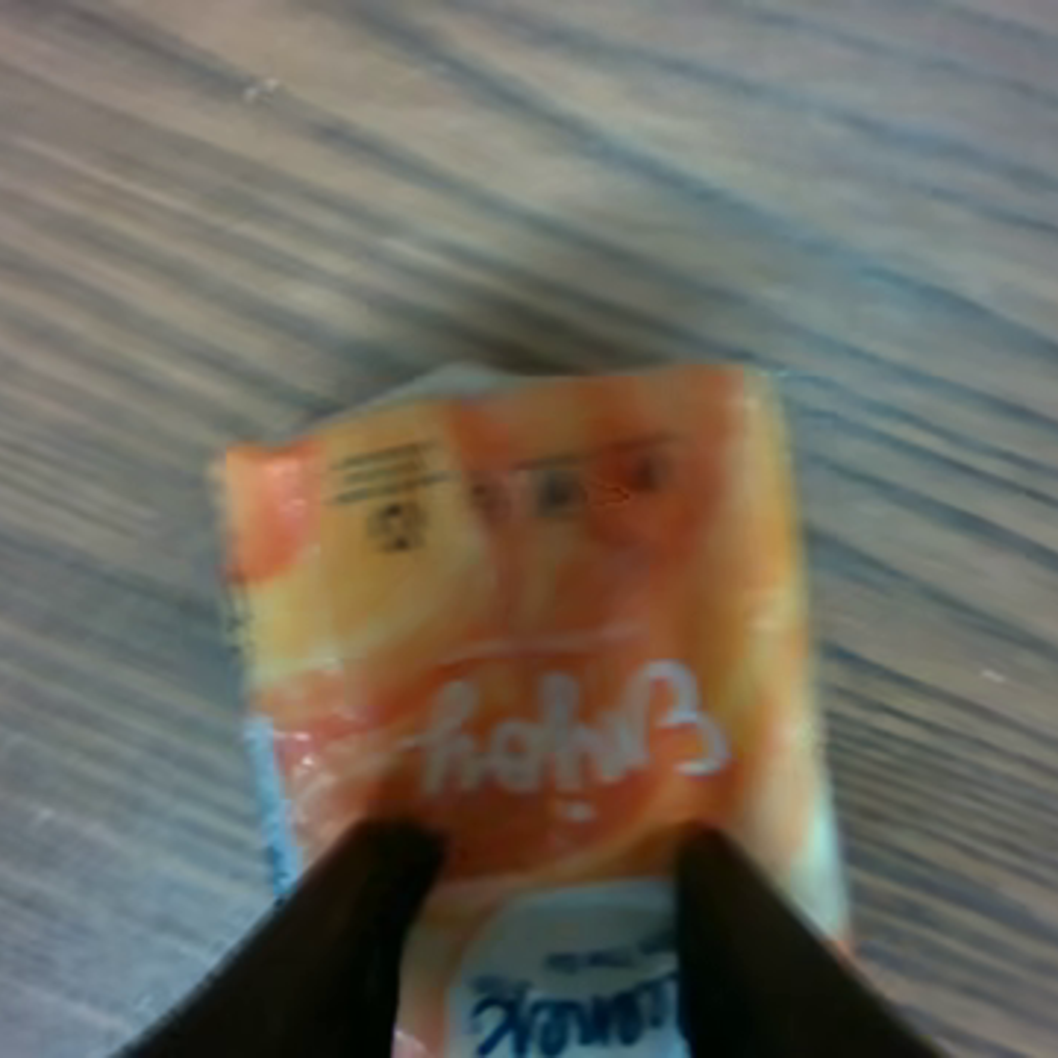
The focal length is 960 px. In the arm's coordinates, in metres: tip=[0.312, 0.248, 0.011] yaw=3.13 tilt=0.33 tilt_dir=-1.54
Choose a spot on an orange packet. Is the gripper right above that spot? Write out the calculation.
Orange packet: pixel (512, 548)
Going straight down, the gripper lands at: (545, 874)
Offset right in the picture ≈ -0.002 m
Offset up in the picture ≈ 0.033 m
Picture right, in the arm's axes = (cos(yaw), sin(yaw)) = (cos(3.13), sin(3.13)) = (-1.000, 0.012)
Picture up, in the arm's axes = (-sin(yaw), cos(yaw)) = (-0.012, -1.000)
Move = offset right × picture right + offset up × picture up = -0.002 × (-1.000, 0.012) + 0.033 × (-0.012, -1.000) = (0.002, -0.033) m
New position = tip + move = (0.312, 0.248) + (0.002, -0.033) = (0.314, 0.215) m
Length of the move = √(0.002² + (-0.033)²) = 0.033 m
Lined up (within 0.02 m)? 0.033 ≥ 0.02, so no
